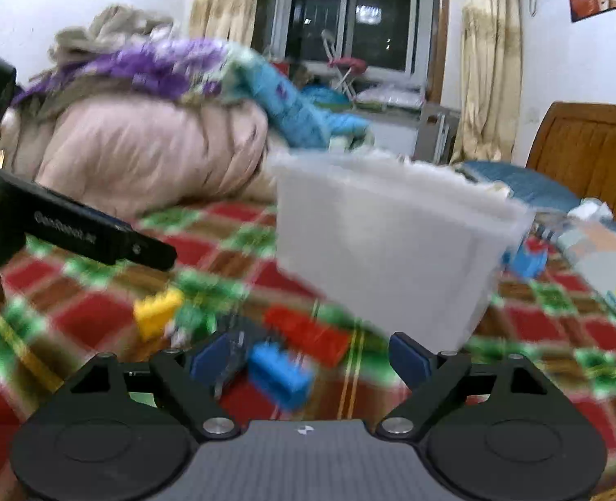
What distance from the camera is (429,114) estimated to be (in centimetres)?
184.5

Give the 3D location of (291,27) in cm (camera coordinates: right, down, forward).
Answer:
(-15.9, -214.2, 236.4)

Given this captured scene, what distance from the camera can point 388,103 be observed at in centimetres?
199.6

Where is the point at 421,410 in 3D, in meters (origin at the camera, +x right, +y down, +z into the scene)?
(0.026, 0.037, 0.060)

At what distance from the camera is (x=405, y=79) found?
2266 mm

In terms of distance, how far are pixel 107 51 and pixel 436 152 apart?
2.004 m

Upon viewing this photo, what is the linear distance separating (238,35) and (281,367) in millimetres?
2305

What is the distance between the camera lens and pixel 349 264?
0.290 meters

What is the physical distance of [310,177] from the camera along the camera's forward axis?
290 mm

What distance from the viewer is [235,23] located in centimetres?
172.5

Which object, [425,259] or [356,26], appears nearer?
[425,259]

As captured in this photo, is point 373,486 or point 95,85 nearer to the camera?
point 373,486

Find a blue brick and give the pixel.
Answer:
[279,374]

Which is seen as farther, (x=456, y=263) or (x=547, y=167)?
(x=547, y=167)

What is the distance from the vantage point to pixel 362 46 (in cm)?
228.1

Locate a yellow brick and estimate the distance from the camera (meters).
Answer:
(156, 310), 0.249 meters

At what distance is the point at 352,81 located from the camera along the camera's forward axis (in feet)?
7.548

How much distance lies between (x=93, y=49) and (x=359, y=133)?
110.7 cm

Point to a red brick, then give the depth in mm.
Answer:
(308, 333), 246 mm

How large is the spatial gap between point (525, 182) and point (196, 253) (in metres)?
1.068
